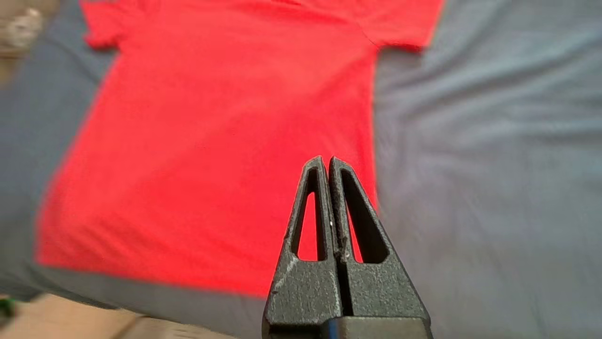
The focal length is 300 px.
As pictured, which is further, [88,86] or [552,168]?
[88,86]

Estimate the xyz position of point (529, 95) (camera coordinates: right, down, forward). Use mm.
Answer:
(305, -101, 401)

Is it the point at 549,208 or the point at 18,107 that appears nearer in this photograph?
the point at 549,208

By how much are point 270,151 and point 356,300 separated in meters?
0.353

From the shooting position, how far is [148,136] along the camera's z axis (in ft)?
1.463

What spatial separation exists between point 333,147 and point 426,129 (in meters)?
0.126

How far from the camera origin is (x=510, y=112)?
393 mm

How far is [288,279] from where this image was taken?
0.249 feet

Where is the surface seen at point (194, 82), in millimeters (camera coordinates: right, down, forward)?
(-174, -143, 487)

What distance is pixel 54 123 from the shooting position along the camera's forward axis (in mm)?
477

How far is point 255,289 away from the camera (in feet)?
1.124

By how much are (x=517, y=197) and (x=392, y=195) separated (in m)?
0.143

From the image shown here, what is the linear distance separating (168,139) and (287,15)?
0.293 metres

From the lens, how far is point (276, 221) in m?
0.374

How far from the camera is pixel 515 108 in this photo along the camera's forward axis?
39.5 cm

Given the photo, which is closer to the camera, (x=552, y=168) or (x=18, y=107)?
(x=552, y=168)

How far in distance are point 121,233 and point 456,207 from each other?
0.417 metres

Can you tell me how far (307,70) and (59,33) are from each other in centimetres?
48.8

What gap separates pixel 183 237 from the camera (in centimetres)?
37.7

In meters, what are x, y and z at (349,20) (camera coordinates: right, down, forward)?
(0.079, -0.251, 0.505)

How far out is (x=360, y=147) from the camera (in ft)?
1.315
